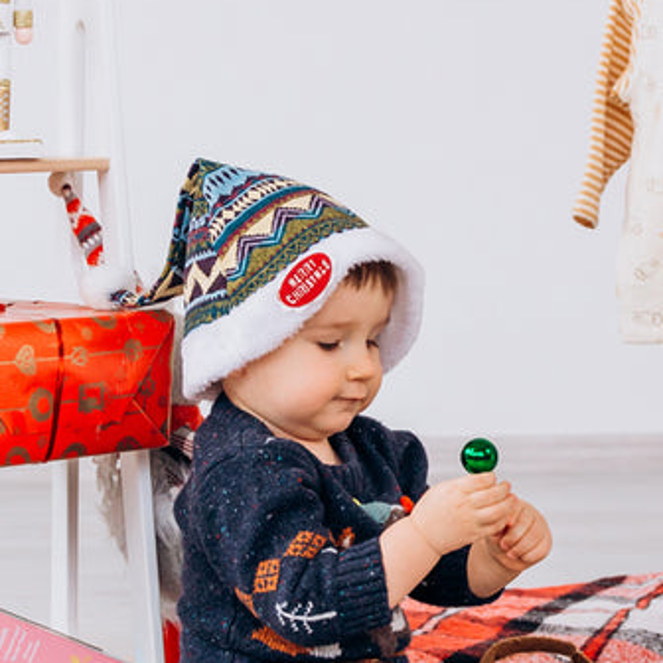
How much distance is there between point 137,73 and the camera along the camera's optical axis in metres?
3.68

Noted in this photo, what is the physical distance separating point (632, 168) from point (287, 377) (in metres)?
0.80

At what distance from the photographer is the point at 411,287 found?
181cm

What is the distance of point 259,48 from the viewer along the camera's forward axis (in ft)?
12.2

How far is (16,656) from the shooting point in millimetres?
1814

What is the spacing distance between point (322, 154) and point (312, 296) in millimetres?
2062

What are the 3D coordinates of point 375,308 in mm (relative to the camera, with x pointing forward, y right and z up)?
(1763, 41, 21)

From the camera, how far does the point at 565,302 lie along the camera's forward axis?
3.81m

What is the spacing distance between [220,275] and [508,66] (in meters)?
2.09

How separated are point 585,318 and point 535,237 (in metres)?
0.19

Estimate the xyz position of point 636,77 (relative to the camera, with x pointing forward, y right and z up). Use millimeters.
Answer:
(2338, 377, 313)

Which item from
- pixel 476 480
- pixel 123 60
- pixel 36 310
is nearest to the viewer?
pixel 476 480

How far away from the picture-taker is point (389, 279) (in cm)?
178

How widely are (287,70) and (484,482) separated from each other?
2.23 m

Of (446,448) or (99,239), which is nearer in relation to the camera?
(99,239)

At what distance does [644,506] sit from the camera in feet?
11.3

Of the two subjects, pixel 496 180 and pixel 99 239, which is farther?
pixel 496 180

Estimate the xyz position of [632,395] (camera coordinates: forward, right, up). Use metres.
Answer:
(3.85, 0.61, -0.13)

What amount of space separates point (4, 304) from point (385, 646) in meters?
0.52

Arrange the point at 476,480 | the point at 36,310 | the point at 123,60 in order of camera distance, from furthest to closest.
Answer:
the point at 123,60
the point at 36,310
the point at 476,480

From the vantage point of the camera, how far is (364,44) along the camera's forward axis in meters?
3.72

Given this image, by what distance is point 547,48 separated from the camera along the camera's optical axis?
12.3 feet
